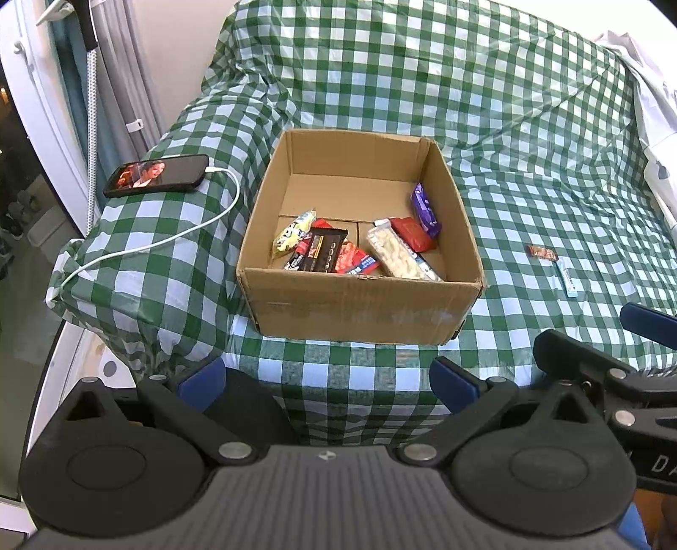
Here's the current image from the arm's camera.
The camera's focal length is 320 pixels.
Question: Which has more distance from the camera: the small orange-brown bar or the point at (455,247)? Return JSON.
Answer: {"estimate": "small orange-brown bar"}

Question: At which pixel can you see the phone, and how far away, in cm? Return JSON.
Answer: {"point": [158, 174], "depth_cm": 37.9}

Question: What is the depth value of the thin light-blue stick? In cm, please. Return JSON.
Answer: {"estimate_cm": 46.7}

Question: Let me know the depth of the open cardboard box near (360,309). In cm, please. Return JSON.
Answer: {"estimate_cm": 36.3}

